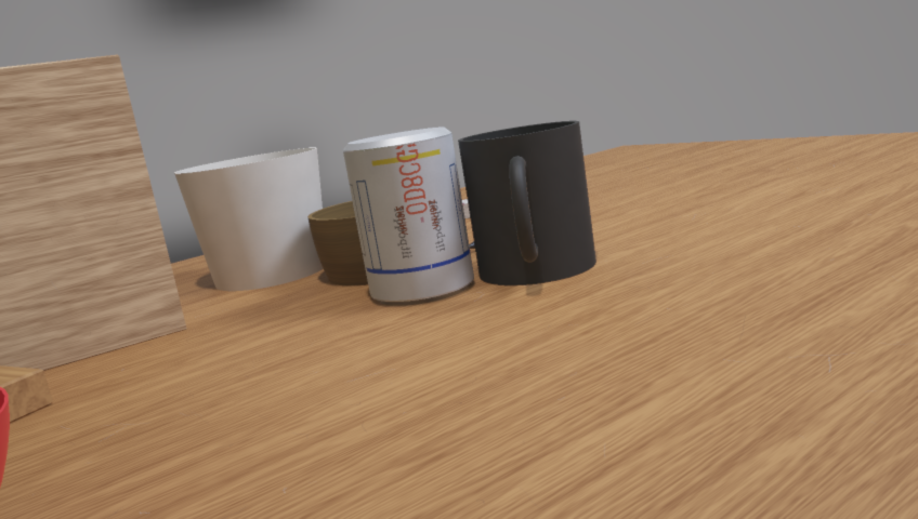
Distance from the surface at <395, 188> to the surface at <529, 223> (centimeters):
8.9 cm
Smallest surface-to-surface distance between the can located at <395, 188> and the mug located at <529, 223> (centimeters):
0.4 cm
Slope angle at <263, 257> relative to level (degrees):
84 deg
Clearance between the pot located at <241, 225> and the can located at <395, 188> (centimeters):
10.0 cm
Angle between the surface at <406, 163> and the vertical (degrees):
0 deg
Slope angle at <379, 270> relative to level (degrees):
90 deg
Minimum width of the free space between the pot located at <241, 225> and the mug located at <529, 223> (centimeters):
15.4 cm
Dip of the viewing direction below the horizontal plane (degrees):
13 deg
